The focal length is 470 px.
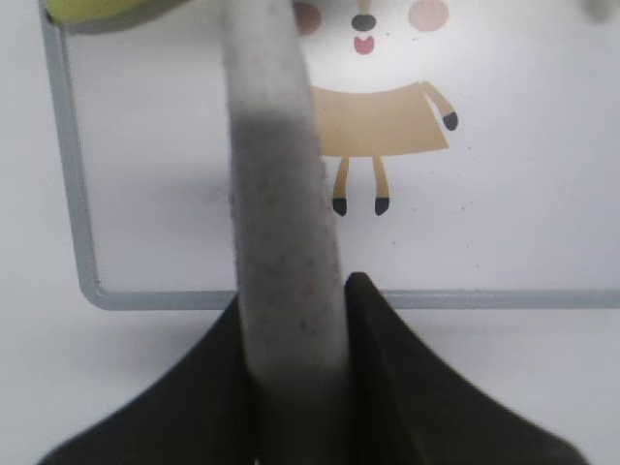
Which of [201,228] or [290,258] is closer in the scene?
[290,258]

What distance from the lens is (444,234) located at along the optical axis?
0.593 feet

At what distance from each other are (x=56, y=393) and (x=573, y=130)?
9.39 inches

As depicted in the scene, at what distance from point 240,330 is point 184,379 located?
0.054 ft

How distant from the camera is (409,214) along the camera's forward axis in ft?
0.589

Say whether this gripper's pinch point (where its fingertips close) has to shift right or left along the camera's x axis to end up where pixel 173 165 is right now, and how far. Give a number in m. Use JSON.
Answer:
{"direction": "left", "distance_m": 0.051}

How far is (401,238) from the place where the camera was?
0.182 m

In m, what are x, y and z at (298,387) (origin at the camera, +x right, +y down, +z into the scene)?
(-0.002, 0.030, 0.082)

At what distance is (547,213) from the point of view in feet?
0.579

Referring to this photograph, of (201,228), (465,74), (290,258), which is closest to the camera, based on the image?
(290,258)

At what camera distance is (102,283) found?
0.637 feet

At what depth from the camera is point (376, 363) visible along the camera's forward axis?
81 millimetres

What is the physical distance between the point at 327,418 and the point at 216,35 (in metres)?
0.134

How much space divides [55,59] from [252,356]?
0.146 meters

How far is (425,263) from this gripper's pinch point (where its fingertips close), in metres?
0.078

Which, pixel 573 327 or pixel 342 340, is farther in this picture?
pixel 573 327

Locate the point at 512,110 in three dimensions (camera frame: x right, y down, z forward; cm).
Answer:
(7.0, -3.6, 16.8)

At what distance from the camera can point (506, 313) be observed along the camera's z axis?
0.636ft

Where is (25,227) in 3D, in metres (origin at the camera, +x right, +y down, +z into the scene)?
(-0.117, 0.005, 0.196)

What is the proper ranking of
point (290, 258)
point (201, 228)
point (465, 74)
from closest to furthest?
point (290, 258)
point (465, 74)
point (201, 228)

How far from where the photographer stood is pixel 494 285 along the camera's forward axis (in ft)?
0.606

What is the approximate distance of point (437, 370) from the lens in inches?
3.06

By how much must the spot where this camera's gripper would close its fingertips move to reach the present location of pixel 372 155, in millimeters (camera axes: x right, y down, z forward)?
(23, -47, 53)

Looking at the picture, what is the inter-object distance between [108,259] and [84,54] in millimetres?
78

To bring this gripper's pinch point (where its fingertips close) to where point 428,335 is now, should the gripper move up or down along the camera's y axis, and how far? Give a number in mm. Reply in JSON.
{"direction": "down", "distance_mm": 25}

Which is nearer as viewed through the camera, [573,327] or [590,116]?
[590,116]
